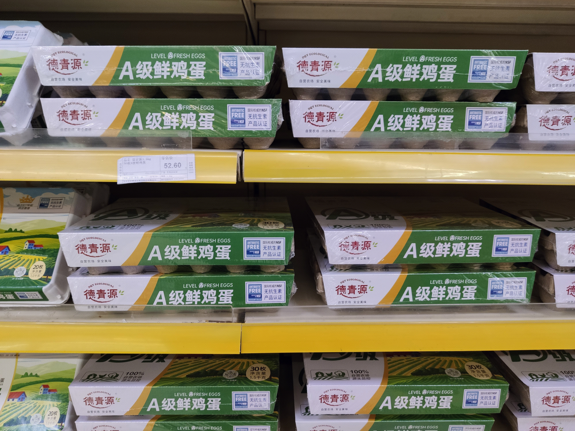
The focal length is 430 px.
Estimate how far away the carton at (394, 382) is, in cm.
76.9
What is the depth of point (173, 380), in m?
0.724
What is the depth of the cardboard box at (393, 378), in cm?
76.9
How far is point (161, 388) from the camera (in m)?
0.724
